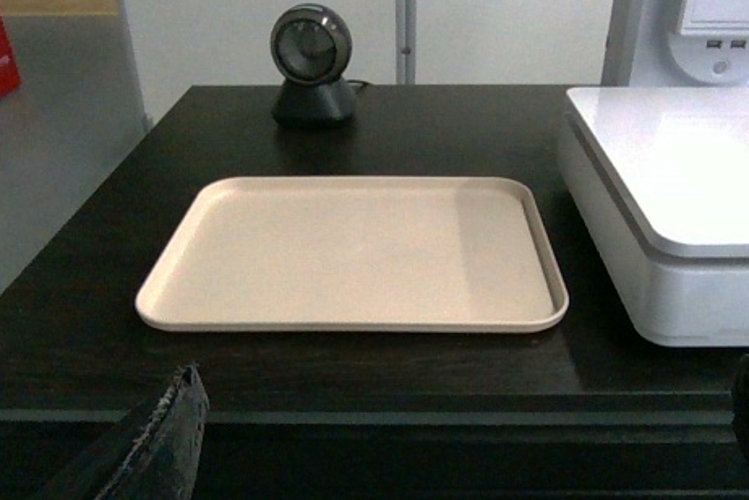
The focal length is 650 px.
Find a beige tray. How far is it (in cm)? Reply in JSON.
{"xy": [409, 255], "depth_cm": 51.5}
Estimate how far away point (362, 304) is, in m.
0.463
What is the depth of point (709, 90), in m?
0.597
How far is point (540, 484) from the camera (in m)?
0.411
